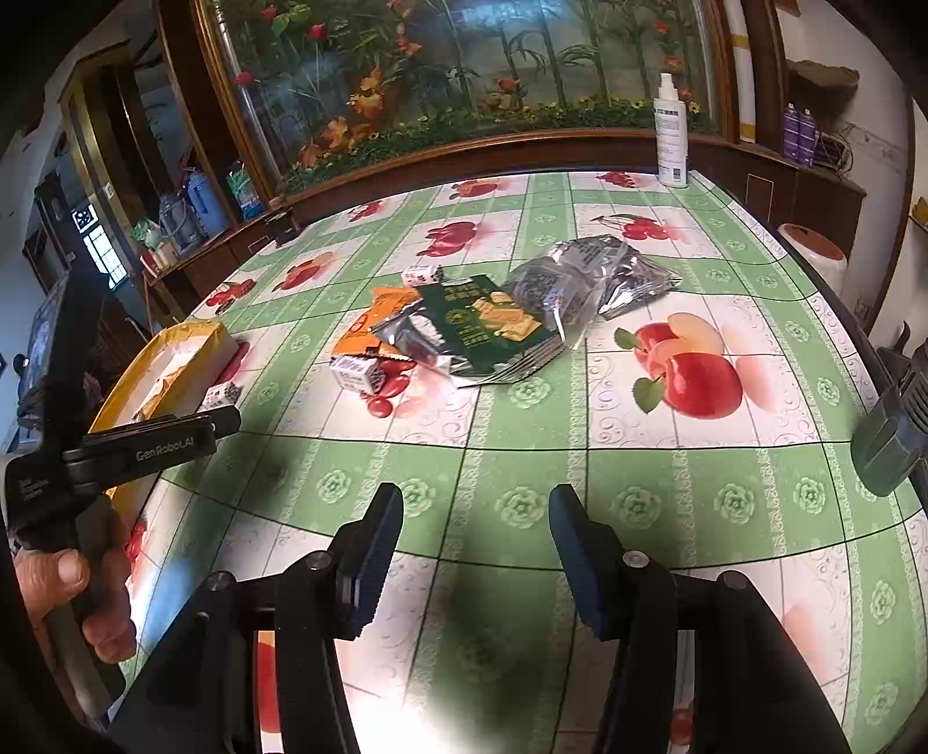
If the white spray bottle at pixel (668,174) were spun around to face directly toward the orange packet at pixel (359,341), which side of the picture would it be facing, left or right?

left

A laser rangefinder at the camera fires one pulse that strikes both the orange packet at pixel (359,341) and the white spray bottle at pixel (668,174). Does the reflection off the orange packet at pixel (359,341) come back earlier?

yes

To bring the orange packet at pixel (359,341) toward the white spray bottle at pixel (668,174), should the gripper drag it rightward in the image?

yes

